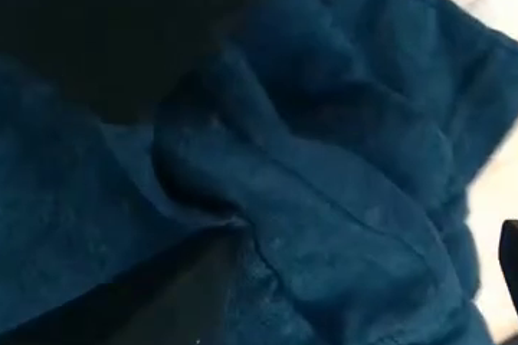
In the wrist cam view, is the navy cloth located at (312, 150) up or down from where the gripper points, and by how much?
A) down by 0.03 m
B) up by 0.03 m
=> B) up by 0.03 m
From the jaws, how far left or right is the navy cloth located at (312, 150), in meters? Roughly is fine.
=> left by 0.01 m
